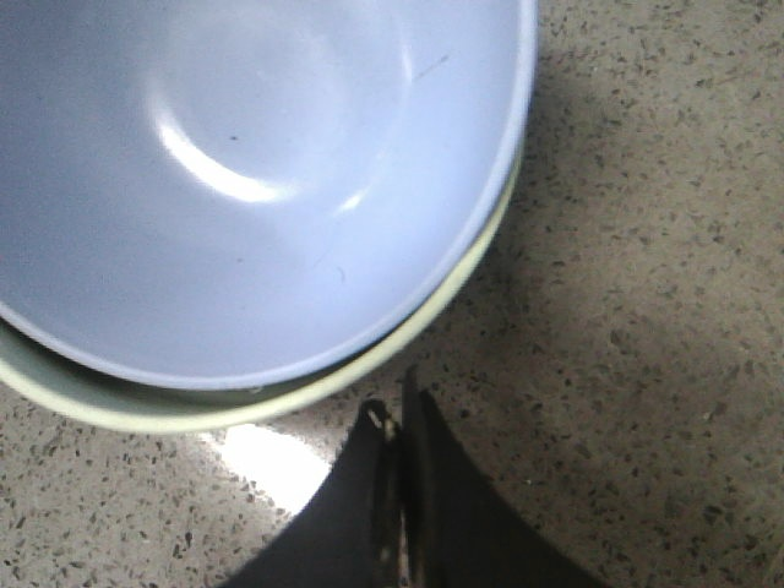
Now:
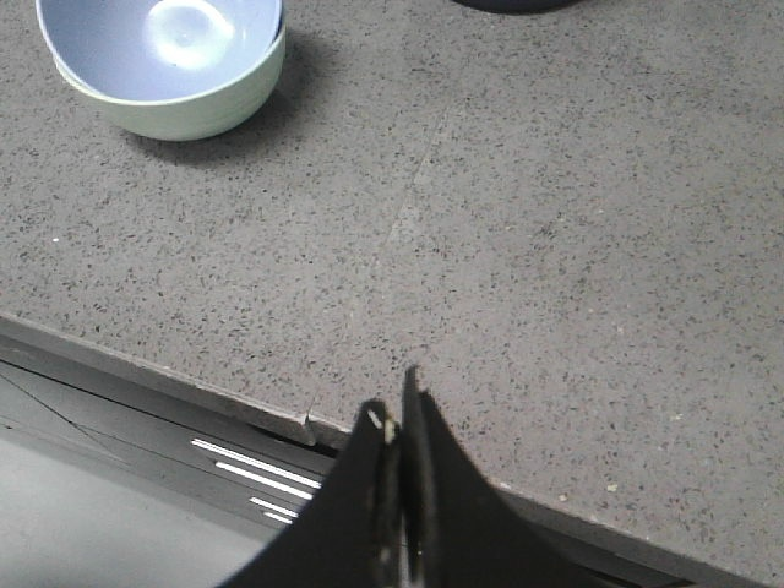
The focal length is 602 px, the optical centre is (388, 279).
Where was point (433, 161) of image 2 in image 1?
out of view
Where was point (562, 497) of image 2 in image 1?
out of view
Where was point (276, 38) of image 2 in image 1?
[478, 234]
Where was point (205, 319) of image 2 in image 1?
out of view
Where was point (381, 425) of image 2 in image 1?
on the gripper
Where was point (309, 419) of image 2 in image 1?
out of view
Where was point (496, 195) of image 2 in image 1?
out of view
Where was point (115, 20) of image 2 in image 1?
[100, 22]
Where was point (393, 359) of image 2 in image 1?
out of view
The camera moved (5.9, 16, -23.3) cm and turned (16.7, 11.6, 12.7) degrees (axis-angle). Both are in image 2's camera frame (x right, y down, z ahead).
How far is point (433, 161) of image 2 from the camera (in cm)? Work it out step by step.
Match in image 1: out of view, so can't triangulate
Estimated depth ~ 36.8 cm
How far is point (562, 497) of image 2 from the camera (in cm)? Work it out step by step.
Match in image 1: out of view, so can't triangulate
Estimated depth ~ 26.5 cm
